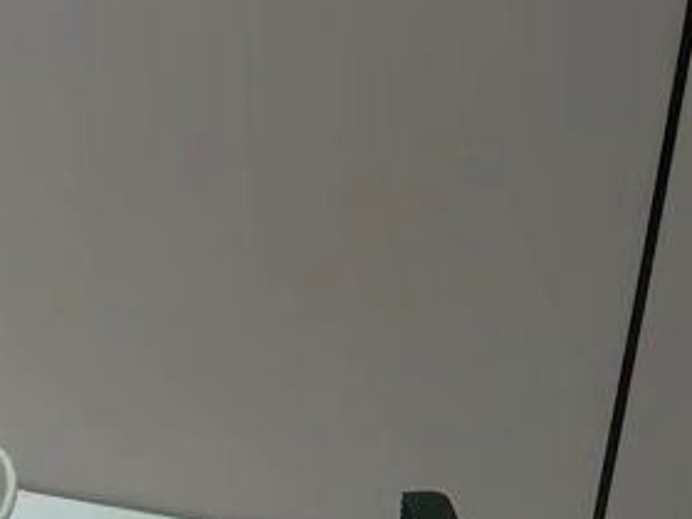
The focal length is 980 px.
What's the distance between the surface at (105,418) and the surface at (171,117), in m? Looks like 0.150 m.
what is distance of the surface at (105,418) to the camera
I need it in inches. Roughly 17.3 in from the viewpoint.
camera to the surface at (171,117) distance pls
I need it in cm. Depth: 37.6 cm.
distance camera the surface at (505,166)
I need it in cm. 36.7 cm or so.
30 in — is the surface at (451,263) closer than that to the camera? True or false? True.
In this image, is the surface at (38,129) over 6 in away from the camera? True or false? True.
